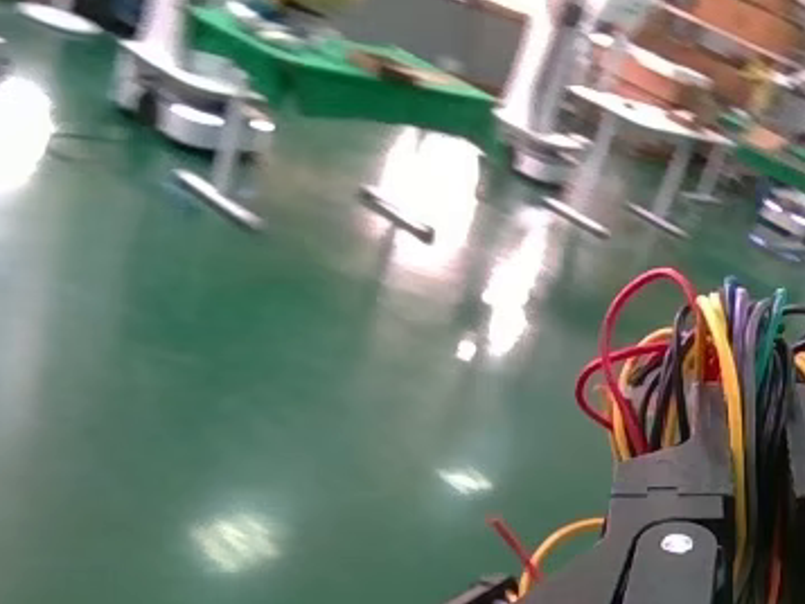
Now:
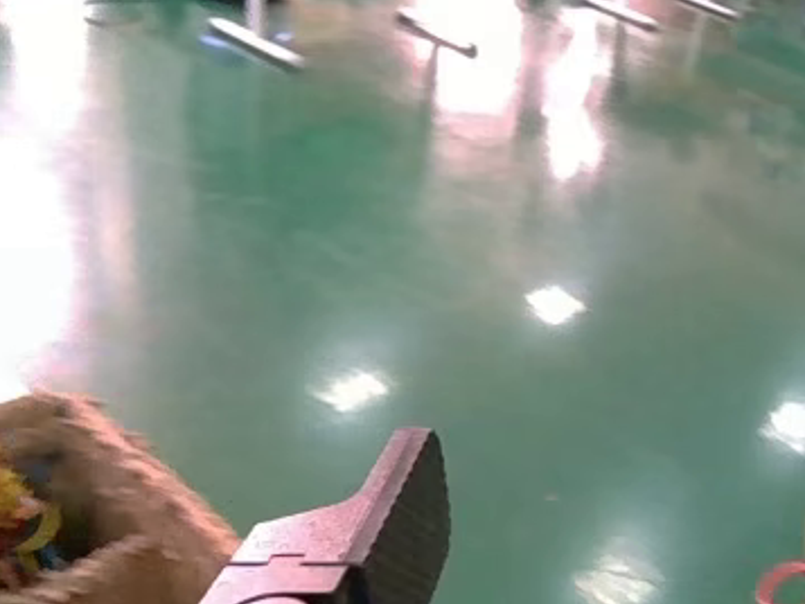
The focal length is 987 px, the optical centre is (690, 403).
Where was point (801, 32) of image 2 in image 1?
[743, 257]
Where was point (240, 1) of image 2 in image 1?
[209, 155]
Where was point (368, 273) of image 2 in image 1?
[288, 448]
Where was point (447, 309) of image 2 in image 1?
[363, 496]
